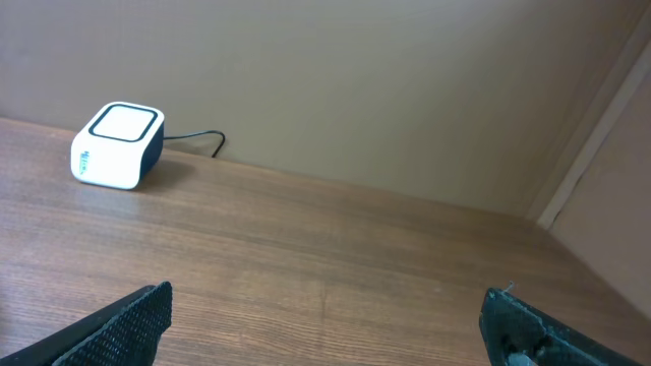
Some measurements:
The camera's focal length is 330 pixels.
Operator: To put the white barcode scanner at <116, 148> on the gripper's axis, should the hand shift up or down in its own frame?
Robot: Go down.
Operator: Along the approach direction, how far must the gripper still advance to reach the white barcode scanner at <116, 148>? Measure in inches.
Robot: About 13.6 inches.
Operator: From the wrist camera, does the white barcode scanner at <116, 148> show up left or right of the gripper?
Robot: I'm going with left.
